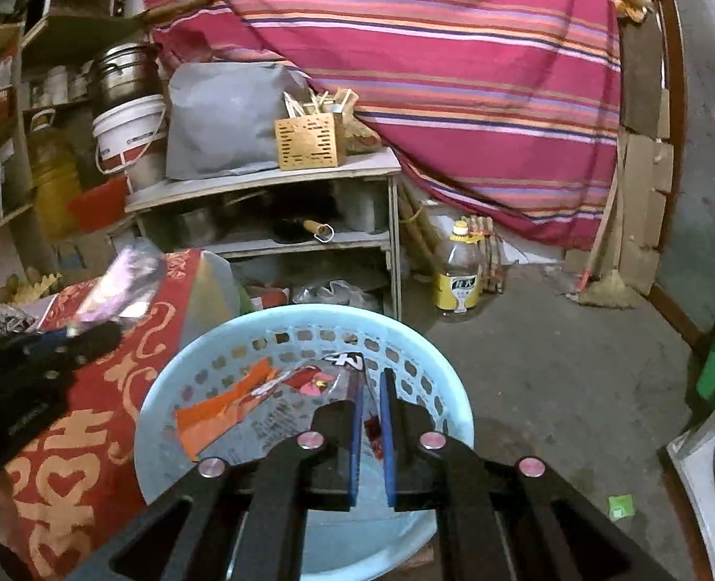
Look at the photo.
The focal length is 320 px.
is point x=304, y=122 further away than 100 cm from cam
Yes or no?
no
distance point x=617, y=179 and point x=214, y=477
roughly 153.3 cm
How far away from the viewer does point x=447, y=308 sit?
roughly 103.2 cm
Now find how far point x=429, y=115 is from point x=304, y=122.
roughly 46.5 cm
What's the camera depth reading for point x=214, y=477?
roughly 6.2 cm
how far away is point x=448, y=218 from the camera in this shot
roughly 117.4 cm
